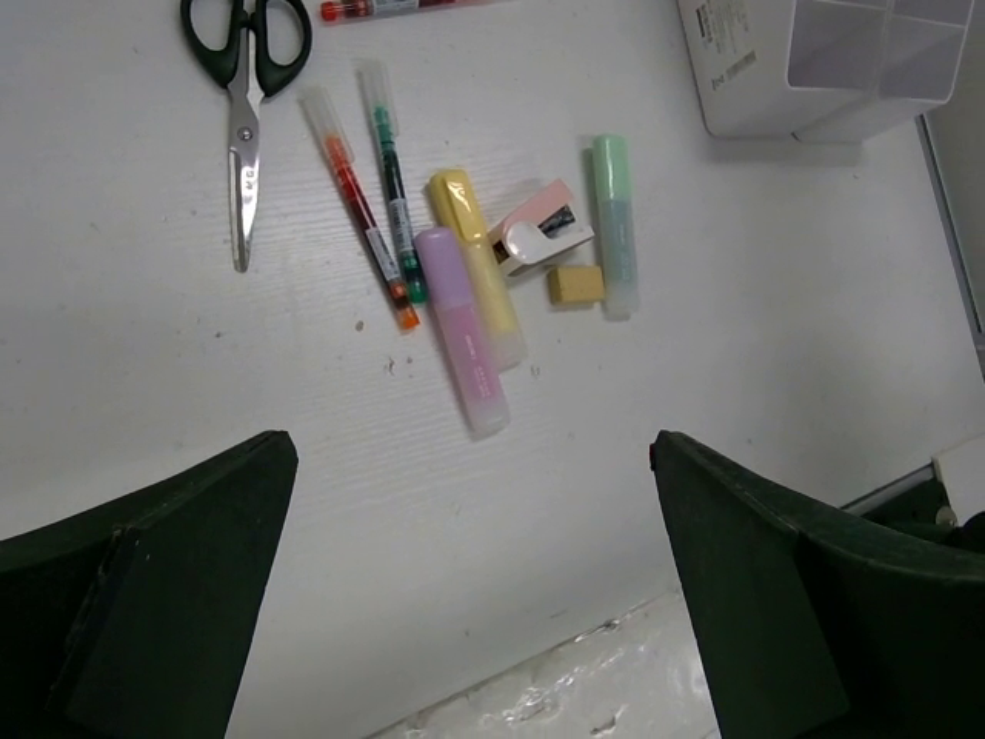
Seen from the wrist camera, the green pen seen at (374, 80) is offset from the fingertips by 2.5 in to the left.
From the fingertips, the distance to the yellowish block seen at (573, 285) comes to 9.4 in.
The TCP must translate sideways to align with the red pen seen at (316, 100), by 3.6 in to the left.
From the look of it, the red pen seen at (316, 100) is 12.9 in from the camera.
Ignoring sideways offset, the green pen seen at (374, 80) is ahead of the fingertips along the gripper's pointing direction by 10.6 in.
